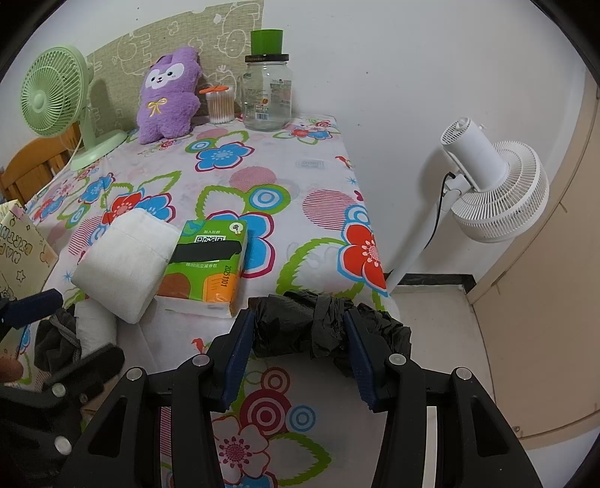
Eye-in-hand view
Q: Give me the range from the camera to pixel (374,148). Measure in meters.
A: Approx. 0.517 meters
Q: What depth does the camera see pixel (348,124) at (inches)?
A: Approx. 18.5 inches
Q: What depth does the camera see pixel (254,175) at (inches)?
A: Approx. 10.1 inches
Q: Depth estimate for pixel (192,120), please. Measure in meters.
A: Approx. 0.413 meters
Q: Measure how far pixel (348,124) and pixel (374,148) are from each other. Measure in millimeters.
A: Approx. 95 millimeters
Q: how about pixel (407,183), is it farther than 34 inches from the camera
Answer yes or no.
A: No
